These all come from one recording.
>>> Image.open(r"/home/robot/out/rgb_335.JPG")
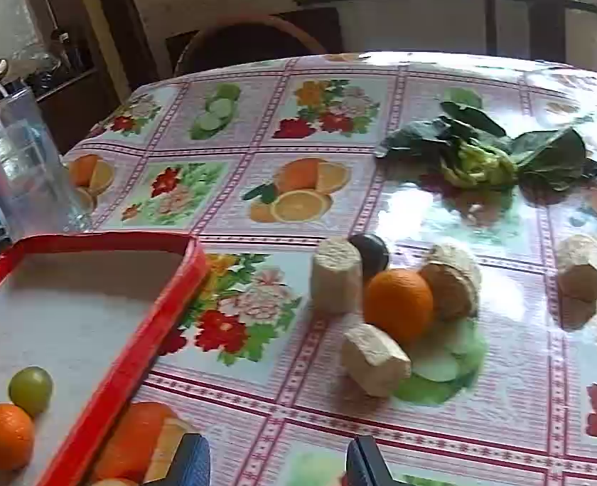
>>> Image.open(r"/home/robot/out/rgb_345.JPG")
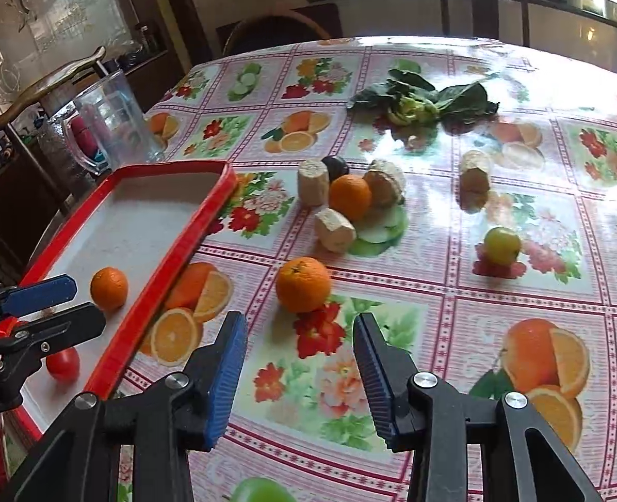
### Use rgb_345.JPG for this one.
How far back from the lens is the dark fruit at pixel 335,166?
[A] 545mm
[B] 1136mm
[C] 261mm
[C] 261mm

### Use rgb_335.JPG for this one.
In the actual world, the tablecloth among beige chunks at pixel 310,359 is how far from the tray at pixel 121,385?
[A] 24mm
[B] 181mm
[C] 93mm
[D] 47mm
[C] 93mm

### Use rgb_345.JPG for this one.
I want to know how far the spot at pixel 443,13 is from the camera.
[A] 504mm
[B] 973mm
[B] 973mm

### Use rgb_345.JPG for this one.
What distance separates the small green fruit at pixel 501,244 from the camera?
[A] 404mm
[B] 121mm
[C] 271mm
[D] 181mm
[D] 181mm

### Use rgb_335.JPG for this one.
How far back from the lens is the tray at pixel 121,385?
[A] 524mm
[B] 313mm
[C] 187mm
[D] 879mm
[C] 187mm

